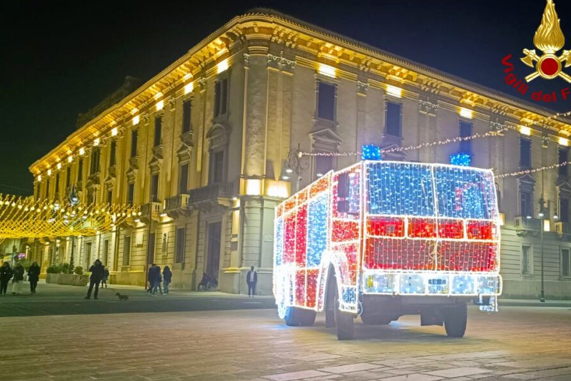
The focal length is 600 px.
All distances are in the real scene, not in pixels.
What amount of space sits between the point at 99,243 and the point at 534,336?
131ft

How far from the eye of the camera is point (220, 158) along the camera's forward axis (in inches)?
1292

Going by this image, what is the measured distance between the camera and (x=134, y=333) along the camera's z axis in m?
11.0

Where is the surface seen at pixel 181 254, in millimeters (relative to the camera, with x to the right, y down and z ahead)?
(-6141, 3770, 35369)

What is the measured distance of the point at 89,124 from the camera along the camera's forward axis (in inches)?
1955

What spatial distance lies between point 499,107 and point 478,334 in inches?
1284

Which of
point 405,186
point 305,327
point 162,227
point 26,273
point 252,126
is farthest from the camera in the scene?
point 26,273

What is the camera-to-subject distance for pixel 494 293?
1001cm

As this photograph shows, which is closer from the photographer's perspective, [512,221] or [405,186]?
[405,186]

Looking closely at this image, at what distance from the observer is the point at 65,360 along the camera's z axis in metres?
7.41

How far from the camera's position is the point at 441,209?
997 cm

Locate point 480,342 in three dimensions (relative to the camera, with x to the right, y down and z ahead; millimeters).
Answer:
(3271, 2553, 10090)

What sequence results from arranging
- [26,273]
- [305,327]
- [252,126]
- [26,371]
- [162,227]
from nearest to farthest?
[26,371] → [305,327] → [252,126] → [162,227] → [26,273]

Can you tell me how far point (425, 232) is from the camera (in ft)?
32.1

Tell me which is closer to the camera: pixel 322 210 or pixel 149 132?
pixel 322 210

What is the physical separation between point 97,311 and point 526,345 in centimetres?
1149

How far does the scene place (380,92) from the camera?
34.9 meters

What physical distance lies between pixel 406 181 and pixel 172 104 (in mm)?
30087

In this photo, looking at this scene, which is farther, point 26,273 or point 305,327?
point 26,273

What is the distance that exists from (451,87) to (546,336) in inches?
1118

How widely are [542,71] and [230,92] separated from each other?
67.6 ft

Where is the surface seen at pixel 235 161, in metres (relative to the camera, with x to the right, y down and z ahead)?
(-2.53, -1.50, 30.75)

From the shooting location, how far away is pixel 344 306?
31.8 feet
